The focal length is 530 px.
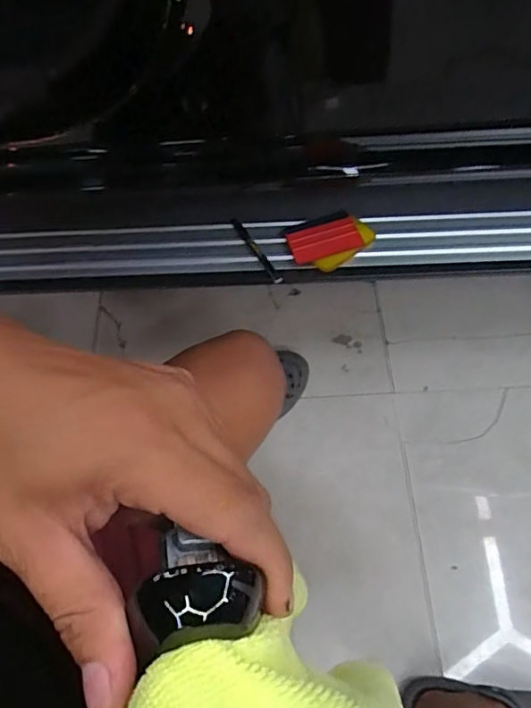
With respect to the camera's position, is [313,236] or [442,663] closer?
[313,236]

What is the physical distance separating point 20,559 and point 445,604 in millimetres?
846

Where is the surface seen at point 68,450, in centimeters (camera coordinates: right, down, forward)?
(-5.7, 2.8, 15.5)

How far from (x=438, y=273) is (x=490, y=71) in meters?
0.31

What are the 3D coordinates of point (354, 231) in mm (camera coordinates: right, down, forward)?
(122, -167, 731)

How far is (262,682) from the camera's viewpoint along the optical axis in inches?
5.93

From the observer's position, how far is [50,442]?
15.5 cm

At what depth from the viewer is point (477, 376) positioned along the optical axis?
100.5cm

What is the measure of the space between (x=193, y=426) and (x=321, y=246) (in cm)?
59.3

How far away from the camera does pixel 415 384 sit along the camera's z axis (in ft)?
3.32

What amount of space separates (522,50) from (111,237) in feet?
2.10

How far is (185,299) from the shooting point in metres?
1.09

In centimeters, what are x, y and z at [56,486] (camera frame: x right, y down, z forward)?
(-6.1, 3.9, 15.6)

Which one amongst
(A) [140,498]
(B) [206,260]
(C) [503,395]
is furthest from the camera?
(C) [503,395]

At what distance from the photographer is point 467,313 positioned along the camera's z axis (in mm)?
1058

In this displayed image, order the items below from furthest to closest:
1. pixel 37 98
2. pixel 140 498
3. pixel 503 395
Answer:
pixel 503 395, pixel 37 98, pixel 140 498

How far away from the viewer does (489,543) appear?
2.811ft

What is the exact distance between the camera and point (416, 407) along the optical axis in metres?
0.99

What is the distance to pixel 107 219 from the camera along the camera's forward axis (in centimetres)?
73.8

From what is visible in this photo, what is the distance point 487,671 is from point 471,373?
490mm

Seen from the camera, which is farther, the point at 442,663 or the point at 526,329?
the point at 526,329

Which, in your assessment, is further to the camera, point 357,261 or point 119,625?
point 357,261

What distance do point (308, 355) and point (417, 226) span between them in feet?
1.22
